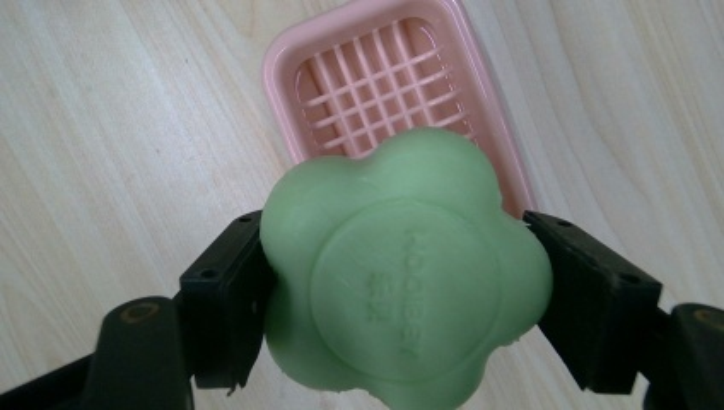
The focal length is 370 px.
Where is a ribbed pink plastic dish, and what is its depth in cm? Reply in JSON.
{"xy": [376, 72], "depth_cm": 15.8}
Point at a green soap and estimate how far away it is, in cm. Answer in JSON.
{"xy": [414, 269], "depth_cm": 6.2}
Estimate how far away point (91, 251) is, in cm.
18.5
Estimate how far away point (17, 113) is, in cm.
18.0
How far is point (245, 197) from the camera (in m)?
0.18
